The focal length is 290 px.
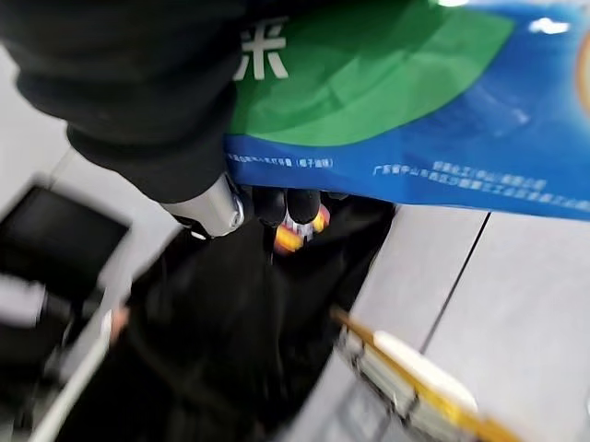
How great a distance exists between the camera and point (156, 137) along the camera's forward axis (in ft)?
0.21

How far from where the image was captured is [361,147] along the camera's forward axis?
81 millimetres

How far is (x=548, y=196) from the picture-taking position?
8.6 centimetres

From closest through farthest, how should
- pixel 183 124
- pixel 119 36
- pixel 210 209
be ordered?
pixel 119 36 < pixel 183 124 < pixel 210 209

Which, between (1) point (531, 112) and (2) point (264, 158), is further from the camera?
(2) point (264, 158)

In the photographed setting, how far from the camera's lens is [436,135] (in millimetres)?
74

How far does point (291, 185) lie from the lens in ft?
0.28

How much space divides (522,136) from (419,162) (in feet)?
0.07

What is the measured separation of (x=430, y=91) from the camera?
0.07m

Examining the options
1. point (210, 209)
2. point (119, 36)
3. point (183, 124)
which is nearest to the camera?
point (119, 36)

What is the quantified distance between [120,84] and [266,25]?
0.148 feet

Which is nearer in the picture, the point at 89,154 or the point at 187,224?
the point at 89,154

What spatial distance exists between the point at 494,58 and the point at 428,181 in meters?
0.03

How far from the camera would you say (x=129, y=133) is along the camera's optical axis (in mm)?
61

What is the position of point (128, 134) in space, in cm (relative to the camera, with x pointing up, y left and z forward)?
(2.1, 3.2, 6.1)

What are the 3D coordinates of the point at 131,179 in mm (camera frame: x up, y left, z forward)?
(16, 41, 80)

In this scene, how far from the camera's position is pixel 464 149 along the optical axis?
7.4 cm

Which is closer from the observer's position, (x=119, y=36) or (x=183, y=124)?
(x=119, y=36)

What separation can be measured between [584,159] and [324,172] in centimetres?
5.7

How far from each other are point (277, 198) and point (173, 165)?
0.06m

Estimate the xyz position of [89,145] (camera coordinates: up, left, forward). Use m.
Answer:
(0.022, 0.047, 0.073)

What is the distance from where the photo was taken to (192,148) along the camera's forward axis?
68 millimetres

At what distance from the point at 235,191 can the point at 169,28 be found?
50 mm
